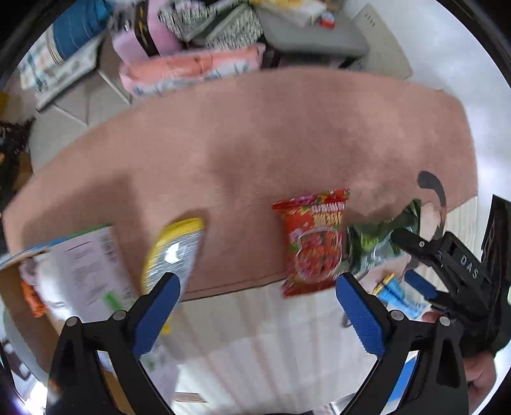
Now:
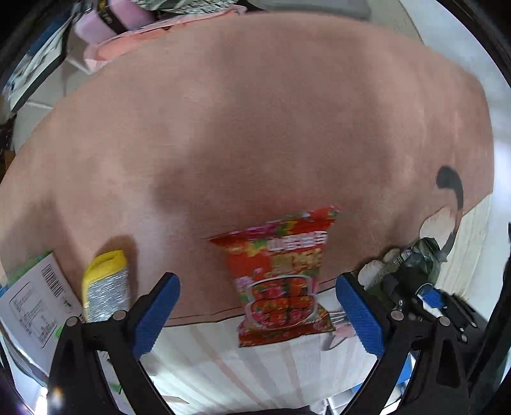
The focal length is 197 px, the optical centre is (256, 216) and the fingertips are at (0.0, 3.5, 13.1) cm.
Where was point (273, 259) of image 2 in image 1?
[315, 217]
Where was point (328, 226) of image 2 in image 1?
[344, 201]
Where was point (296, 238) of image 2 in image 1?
[326, 205]
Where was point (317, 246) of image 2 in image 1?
[339, 210]
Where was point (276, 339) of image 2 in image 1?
[312, 290]
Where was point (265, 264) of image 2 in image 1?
[310, 220]
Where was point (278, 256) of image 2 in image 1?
[317, 215]
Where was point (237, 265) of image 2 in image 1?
[292, 221]
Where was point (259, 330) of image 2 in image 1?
[301, 281]
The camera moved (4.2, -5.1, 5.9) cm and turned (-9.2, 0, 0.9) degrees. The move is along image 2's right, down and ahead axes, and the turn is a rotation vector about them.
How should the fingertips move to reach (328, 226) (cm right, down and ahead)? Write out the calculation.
Same point in image 1: (344, 201)
Lens distortion: small
Without the rotation = (344, 201) rotated by (9.2, 0, -0.9) degrees = (346, 167)
Parallax in y = 167 - 226 = -59 px
Pixels from centre = 167 - 216 = -49 px
Depth = (focal length × move down - pixels from centre × move ahead) / parallax = (197 × (-5.1) - (-49) × 5.9) / (-59) = (-1004.7 - (-289.1)) / (-59) = -715.6 / (-59) = 12.1 cm
Right of the camera ≈ 4.6 cm
Down from the camera ≈ 0.6 cm
From the fingertips = (right, down, depth) - fingertips = (4.6, 0.6, 12.1) - (0.0, 3.5, 13.1) = (4.6, -2.9, -1.0) cm
If I closed now, would that point be between the fingertips? no
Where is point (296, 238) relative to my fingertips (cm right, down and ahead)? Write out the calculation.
Same point in image 1: (326, 205)
Lens distortion: small
Without the rotation = (326, 205) rotated by (9.2, 0, -0.9) degrees = (327, 172)
Parallax in y = 172 - 238 = -66 px
Pixels from centre = 172 - 216 = -44 px
Depth = (focal length × move down - pixels from centre × move ahead) / parallax = (197 × (-5.1) - (-44) × 5.9) / (-66) = (-1004.7 - (-259.6)) / (-66) = -745.1 / (-66) = 11.3 cm
Right of the camera = (x - centre x) × depth / focal length = (296 - 256) × 11.3 / 197 = 2.3 cm
Down from the camera = (y - centre y) × depth / focal length = (238 - 216) × 11.3 / 197 = 1.3 cm
From the fingertips = (right, down, depth) - fingertips = (2.3, 1.3, 11.3) - (0.0, 3.5, 13.1) = (2.3, -2.2, -1.8) cm
If I closed now, would that point be between the fingertips? no
